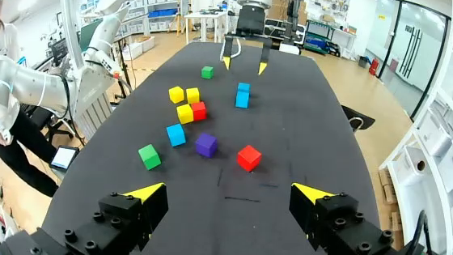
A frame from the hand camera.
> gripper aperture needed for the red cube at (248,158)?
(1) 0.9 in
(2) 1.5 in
2
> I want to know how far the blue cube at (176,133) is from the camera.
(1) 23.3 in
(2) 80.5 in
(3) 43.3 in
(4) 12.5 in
4
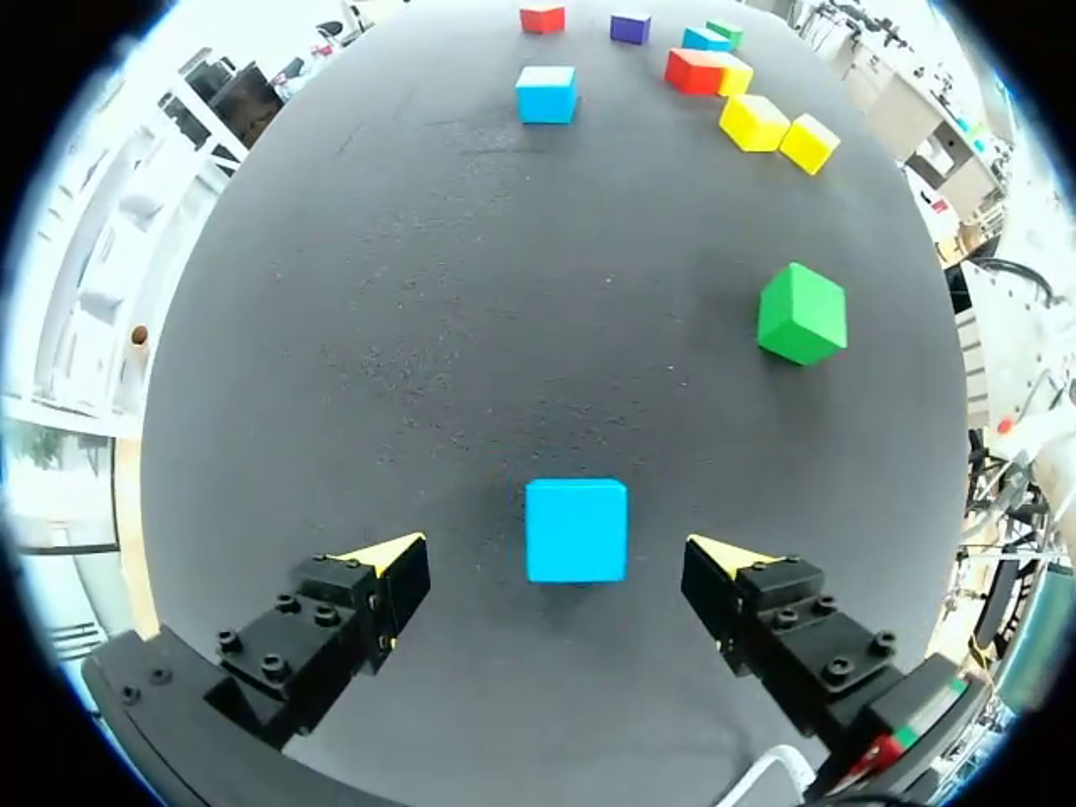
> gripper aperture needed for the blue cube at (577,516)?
1.2 in
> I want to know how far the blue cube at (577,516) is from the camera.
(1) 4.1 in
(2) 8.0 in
1
